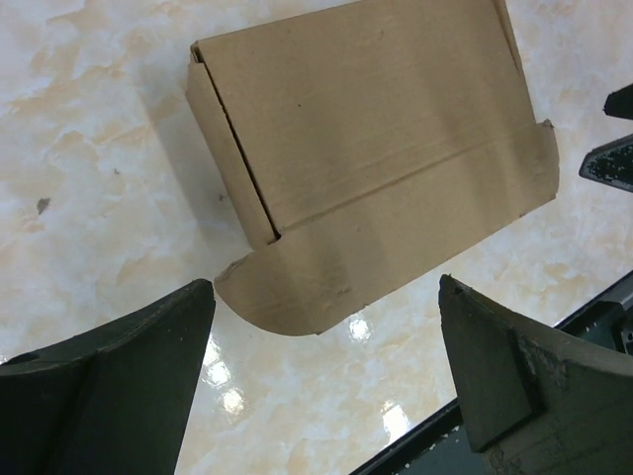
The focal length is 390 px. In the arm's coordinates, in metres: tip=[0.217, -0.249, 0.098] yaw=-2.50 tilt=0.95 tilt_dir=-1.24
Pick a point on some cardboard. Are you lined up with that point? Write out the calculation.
Cardboard: at (377, 142)
Spot straight below the gripper: (300, 281)
Offset right in the image: about 0.040 m
Offset up in the image: about 0.066 m
Image right, in the arm's axes = (cos(yaw), sin(yaw)) = (cos(-2.50), sin(-2.50)) = (-0.801, -0.598)
Image up, in the arm's axes = (-sin(yaw), cos(yaw)) = (0.598, -0.801)
Move = offset right * image right + offset up * image up = 0.040 * (-0.801, -0.598) + 0.066 * (0.598, -0.801) = (0.007, -0.077) m
Goal = tip + move = (0.217, -0.249) + (0.007, -0.077) = (0.224, -0.326) m
Length of the move = sqrt(0.007^2 + (-0.077)^2) = 0.077 m
Lined up (within 0.02 m)? 0.077 >= 0.02, so no
